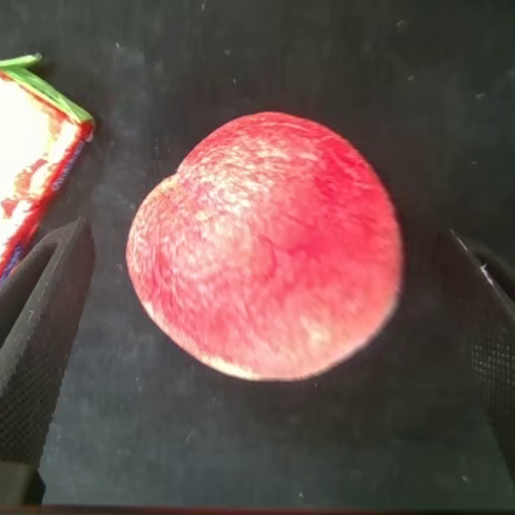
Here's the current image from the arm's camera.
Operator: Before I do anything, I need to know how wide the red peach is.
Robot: 0.061 meters.
